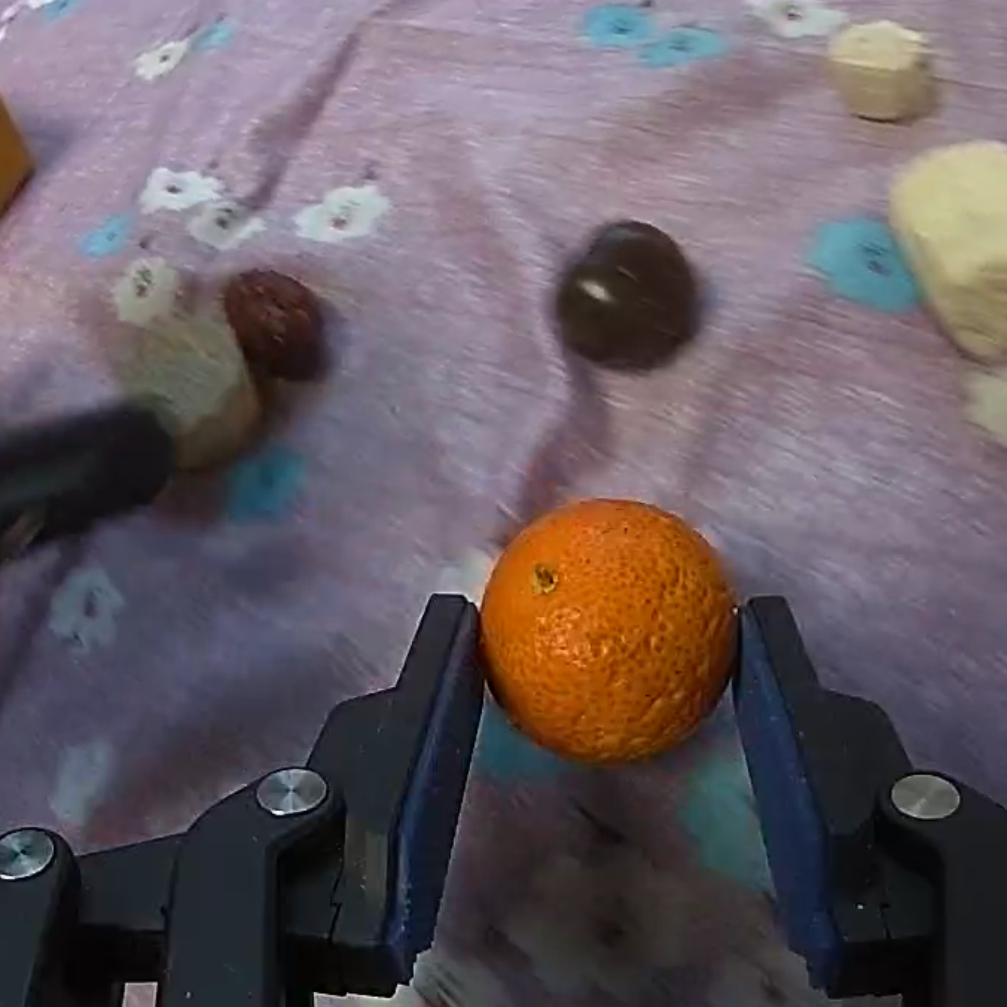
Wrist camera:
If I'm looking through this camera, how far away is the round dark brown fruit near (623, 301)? 16.4 cm, roughly.
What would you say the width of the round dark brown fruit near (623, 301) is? Around 2.5 cm across.
